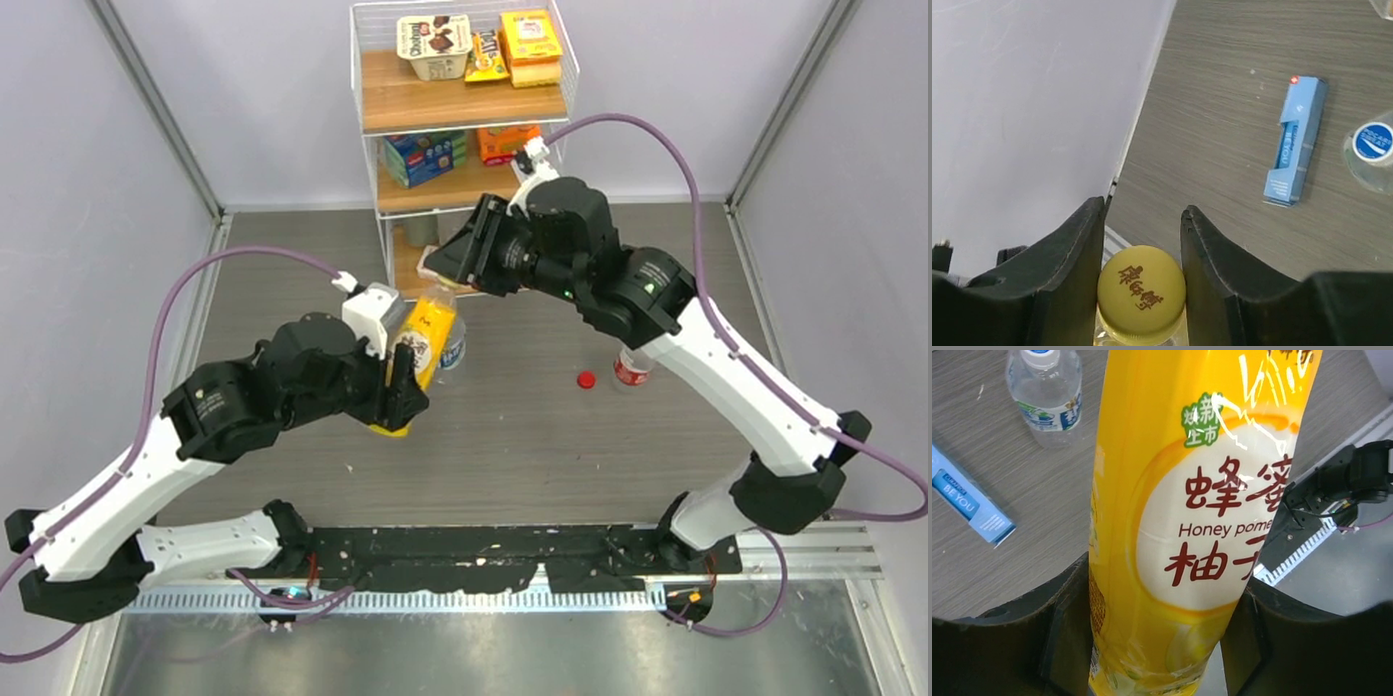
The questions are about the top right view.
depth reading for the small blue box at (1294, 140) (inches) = 20.0
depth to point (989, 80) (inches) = 24.9
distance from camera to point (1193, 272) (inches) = 4.3
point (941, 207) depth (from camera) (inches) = 25.9
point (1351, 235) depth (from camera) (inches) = 18.7
